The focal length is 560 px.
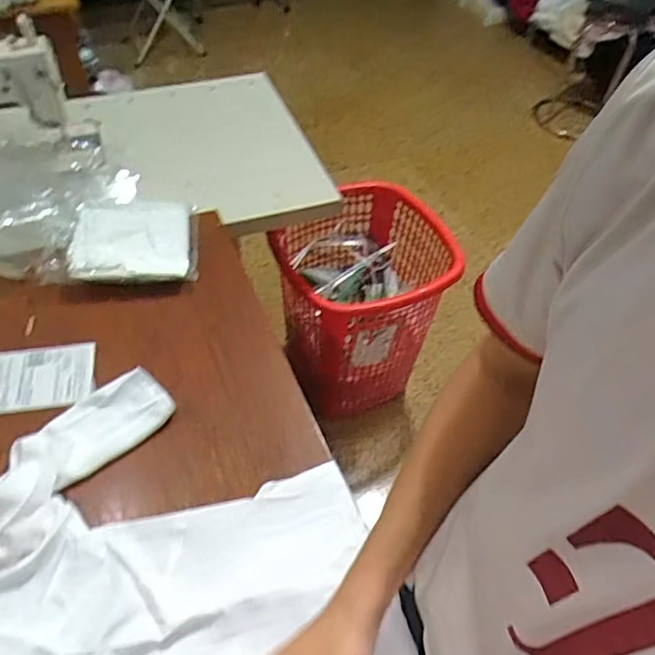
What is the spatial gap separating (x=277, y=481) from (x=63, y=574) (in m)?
0.255

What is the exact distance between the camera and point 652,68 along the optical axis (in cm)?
25.7

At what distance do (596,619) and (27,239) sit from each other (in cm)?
95.3

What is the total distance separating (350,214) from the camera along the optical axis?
5.016 feet

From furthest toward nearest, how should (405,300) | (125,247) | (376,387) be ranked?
(376,387)
(405,300)
(125,247)

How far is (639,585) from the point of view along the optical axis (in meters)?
0.255

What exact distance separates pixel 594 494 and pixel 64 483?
61.8 centimetres

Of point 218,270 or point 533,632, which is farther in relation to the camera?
point 218,270

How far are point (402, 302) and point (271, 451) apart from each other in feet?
2.056

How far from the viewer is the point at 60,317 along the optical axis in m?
0.830

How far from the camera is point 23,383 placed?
2.546ft

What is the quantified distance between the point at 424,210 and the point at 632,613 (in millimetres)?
1353

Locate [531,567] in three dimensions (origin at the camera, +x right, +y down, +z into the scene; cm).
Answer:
(11.2, 13.2, 30.8)

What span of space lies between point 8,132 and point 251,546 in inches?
38.60

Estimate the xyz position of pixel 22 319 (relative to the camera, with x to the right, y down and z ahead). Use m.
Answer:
(-0.448, -0.011, 0.818)

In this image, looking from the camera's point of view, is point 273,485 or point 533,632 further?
point 273,485

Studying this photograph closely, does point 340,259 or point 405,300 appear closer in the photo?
point 405,300

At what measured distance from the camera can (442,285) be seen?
4.255 feet

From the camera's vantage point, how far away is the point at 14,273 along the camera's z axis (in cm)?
87.6

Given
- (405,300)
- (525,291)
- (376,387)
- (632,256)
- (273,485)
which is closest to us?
(632,256)

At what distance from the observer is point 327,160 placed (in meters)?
2.439

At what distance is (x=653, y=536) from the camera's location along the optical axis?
0.243 metres

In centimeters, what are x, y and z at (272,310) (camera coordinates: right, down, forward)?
(-18.0, -5.6, 185.1)
